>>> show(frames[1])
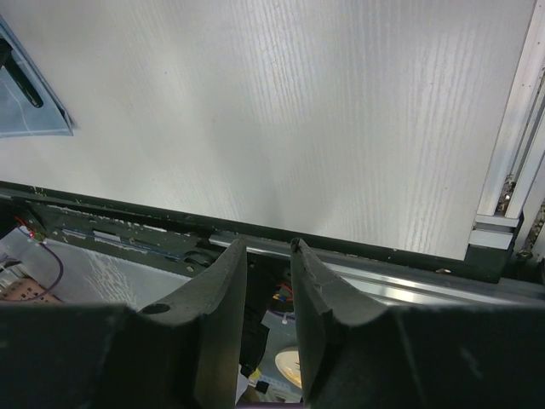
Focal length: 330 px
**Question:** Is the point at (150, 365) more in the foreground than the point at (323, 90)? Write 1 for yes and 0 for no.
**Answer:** 1

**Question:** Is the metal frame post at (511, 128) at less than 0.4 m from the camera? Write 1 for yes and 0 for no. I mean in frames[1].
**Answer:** 1

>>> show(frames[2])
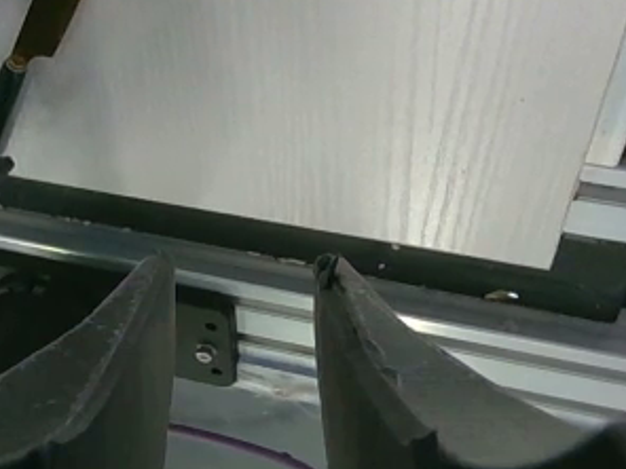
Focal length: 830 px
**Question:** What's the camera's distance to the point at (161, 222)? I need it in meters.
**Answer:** 0.396 m

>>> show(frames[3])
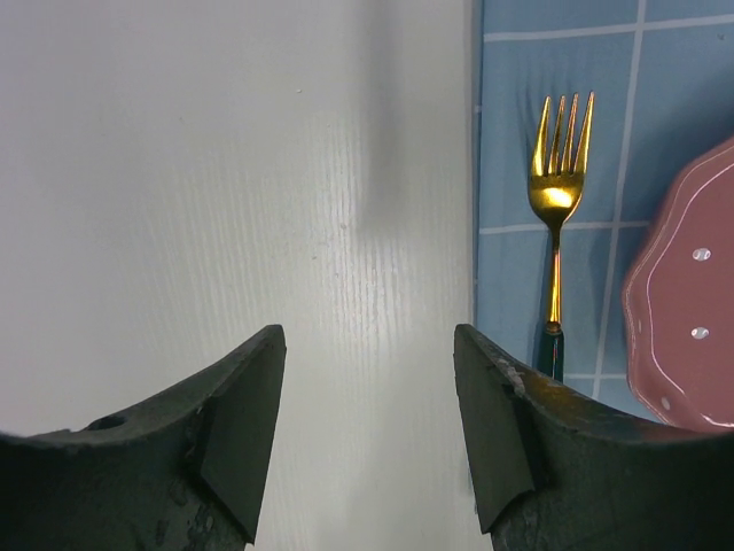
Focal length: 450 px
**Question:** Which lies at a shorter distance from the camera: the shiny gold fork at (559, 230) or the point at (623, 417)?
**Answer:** the point at (623, 417)

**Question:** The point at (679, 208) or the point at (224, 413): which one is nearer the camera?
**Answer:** the point at (224, 413)

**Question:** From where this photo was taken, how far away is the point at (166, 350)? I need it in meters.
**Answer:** 0.273 m

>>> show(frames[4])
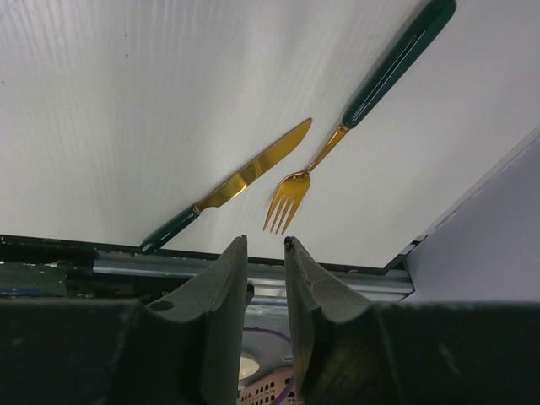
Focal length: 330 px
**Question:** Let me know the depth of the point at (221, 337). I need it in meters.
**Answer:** 0.064 m

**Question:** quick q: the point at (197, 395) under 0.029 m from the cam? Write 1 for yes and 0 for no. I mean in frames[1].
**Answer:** 0

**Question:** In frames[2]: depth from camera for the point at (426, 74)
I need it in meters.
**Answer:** 0.289 m

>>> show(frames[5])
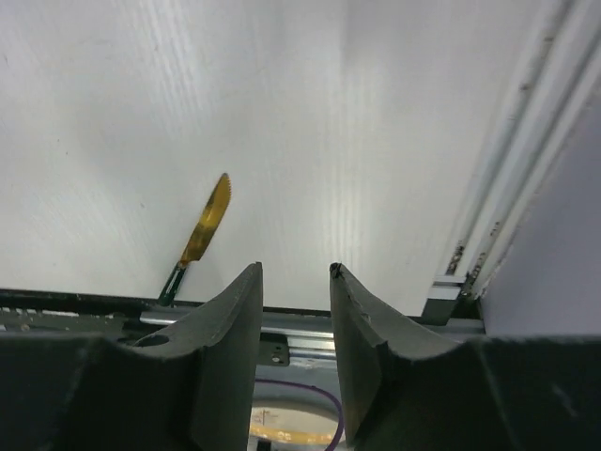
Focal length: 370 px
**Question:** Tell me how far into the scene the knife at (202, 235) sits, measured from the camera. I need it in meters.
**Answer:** 0.297 m

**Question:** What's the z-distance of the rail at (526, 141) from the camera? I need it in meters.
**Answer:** 0.233 m

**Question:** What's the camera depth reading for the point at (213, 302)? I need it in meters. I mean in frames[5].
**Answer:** 0.102 m

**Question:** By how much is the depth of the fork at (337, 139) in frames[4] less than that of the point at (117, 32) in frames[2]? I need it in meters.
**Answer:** 0.084 m

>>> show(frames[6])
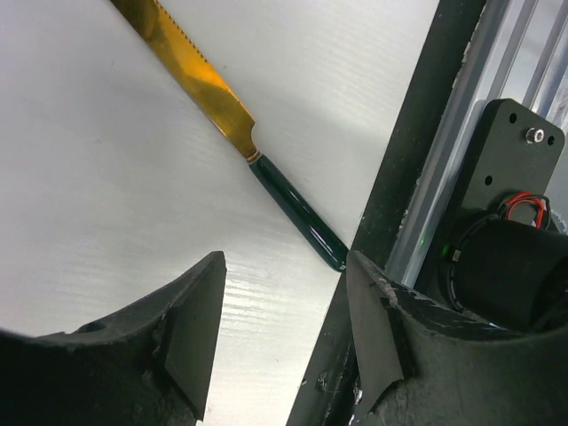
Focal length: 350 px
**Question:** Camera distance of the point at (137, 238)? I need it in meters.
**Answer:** 0.159 m

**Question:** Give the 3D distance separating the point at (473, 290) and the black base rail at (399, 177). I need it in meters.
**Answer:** 0.078 m

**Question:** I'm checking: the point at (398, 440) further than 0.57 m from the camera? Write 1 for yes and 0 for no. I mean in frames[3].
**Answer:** 0

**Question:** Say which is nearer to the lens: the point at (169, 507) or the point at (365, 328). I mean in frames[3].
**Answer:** the point at (169, 507)

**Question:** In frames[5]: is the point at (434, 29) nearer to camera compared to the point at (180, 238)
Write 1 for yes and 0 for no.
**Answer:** 1

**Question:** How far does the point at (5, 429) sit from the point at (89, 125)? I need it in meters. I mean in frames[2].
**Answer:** 0.285 m

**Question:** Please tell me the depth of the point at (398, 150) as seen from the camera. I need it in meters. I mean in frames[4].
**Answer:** 0.239 m

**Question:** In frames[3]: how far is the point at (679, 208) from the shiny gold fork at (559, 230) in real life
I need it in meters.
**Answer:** 0.050 m

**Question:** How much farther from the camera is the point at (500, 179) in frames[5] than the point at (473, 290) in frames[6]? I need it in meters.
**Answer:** 0.058 m

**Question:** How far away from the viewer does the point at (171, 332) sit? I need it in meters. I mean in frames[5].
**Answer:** 0.081 m

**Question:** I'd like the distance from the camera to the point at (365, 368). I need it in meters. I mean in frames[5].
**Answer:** 0.067 m

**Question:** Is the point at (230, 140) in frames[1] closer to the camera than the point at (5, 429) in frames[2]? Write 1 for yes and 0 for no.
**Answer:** 0

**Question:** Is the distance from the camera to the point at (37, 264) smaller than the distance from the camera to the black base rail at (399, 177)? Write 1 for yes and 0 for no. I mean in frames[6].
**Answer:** 1

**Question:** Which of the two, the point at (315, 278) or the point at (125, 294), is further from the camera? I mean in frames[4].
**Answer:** the point at (125, 294)

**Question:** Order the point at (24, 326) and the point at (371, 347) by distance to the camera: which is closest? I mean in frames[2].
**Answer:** the point at (371, 347)

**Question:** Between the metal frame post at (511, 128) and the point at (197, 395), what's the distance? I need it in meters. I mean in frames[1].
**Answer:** 0.268 m

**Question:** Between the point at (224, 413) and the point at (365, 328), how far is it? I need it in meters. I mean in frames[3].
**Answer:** 0.164 m

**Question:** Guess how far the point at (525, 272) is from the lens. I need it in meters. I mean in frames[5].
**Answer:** 0.322 m

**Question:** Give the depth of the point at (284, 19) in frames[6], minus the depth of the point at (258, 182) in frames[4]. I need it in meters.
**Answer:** -0.093 m

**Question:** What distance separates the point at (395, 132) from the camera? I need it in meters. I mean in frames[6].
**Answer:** 0.200 m

